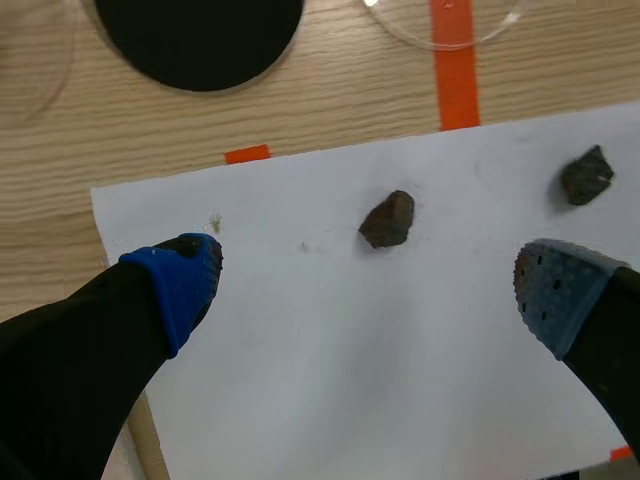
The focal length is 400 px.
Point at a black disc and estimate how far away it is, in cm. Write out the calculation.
Pixel: (200, 30)
Edge pixels: (111, 46), (289, 46)
Size in pixels = 289 - 111 = 178 px
True size: about 7.5 cm
Depth = focal length * true size / size in pixels = 400 * 7.5 / 178 = 16.9 cm
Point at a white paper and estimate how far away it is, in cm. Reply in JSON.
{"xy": [350, 380], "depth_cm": 21.3}
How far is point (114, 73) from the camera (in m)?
0.167
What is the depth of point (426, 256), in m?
0.204
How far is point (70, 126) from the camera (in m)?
0.168
